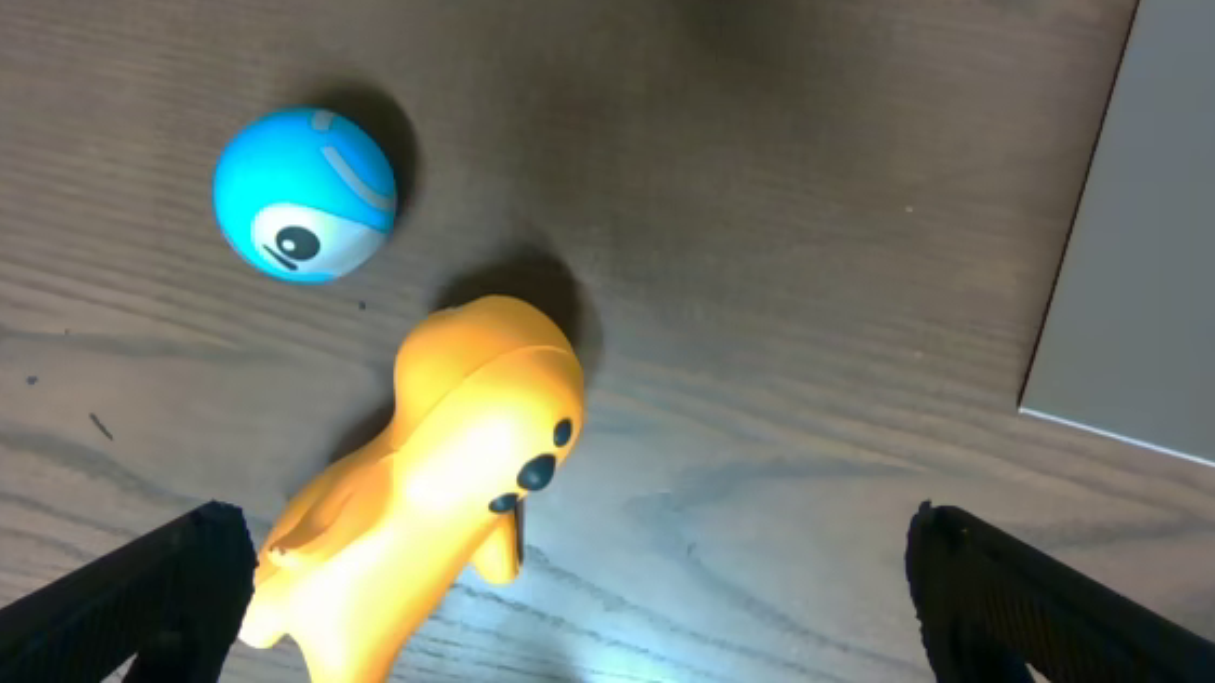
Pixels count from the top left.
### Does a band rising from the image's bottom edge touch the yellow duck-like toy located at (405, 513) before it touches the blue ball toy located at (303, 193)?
yes

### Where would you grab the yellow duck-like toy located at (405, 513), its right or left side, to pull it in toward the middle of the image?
right

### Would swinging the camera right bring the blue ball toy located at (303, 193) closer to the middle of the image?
no

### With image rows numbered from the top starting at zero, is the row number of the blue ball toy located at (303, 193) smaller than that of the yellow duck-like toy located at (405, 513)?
yes

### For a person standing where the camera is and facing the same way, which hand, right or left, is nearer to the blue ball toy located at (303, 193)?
left

